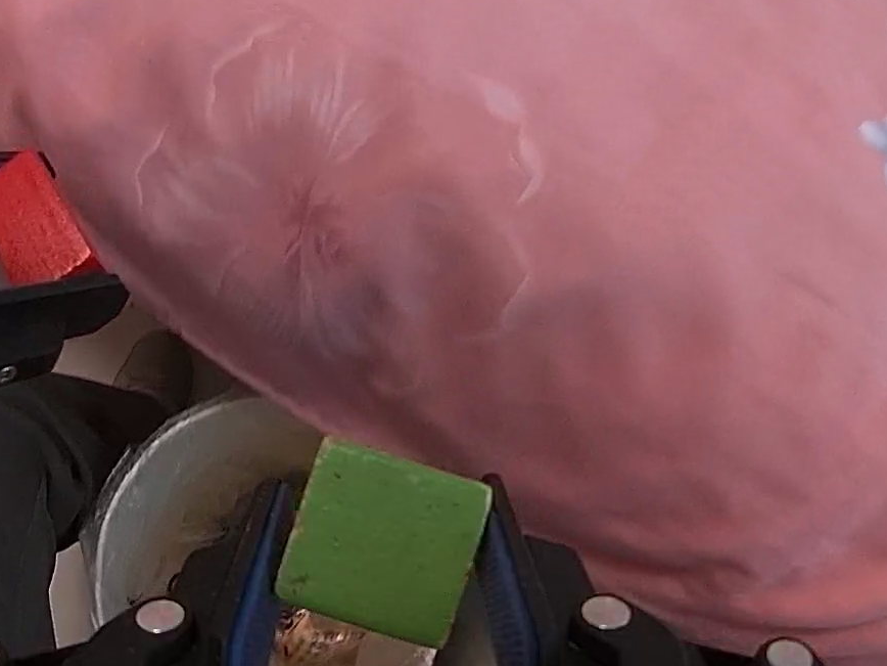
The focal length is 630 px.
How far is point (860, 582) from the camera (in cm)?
17.1
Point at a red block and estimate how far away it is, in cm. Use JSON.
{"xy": [31, 227], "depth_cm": 12.4}
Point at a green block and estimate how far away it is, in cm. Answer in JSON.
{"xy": [383, 536], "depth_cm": 9.7}
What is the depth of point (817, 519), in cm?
17.2
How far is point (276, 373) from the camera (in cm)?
29.2
